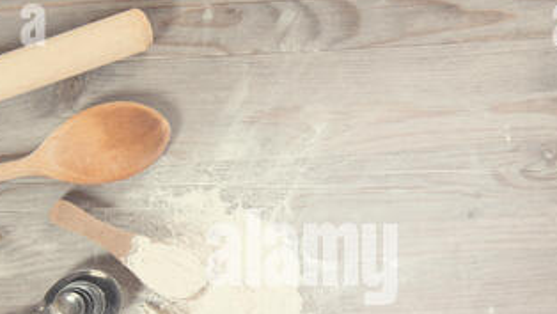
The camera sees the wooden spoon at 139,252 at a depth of 654mm.
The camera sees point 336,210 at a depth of 672mm.
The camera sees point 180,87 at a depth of 677mm.
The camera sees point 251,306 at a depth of 671mm.
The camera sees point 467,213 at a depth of 668mm.
